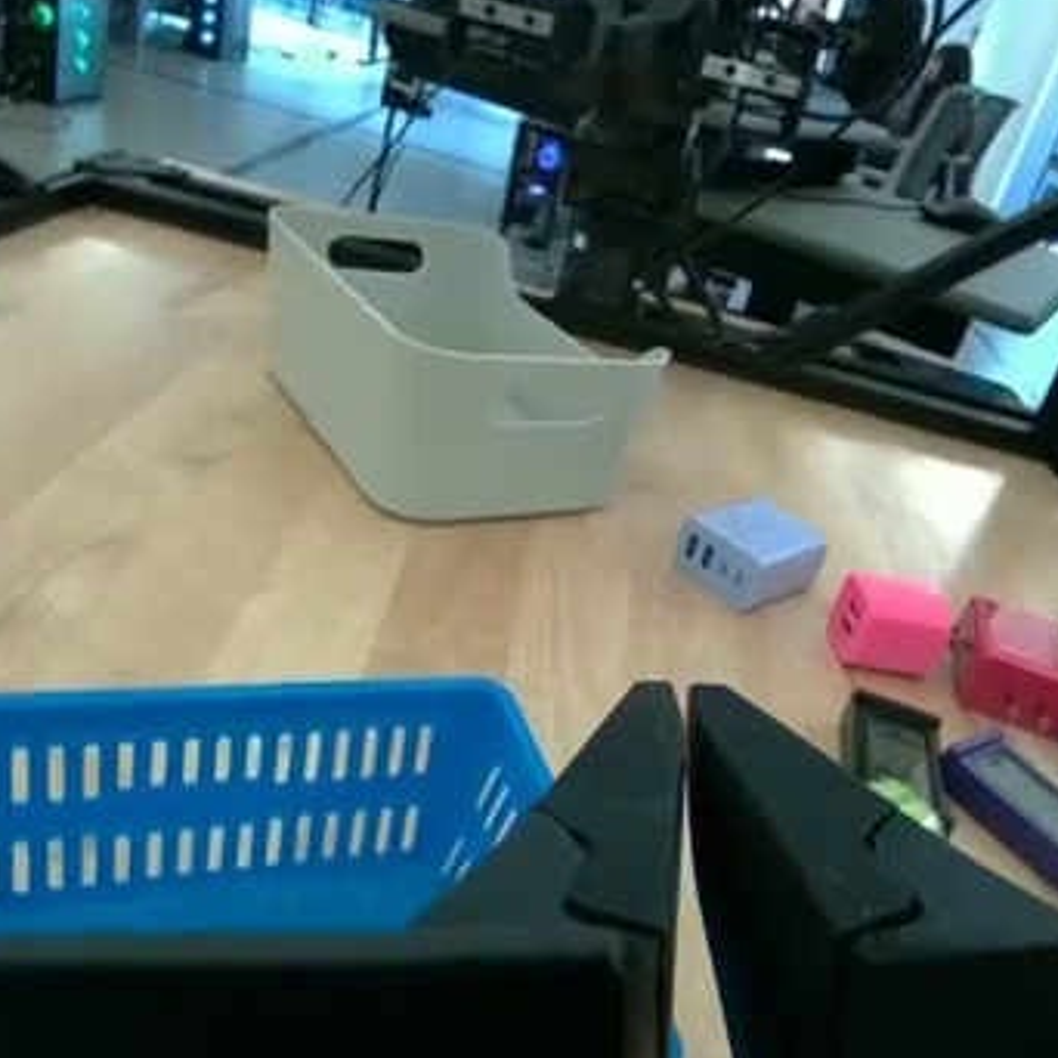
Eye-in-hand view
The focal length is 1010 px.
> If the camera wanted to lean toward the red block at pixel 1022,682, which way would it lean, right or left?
Right
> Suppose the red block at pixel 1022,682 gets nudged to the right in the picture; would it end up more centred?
No
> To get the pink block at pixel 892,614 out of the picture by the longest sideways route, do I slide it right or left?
Left
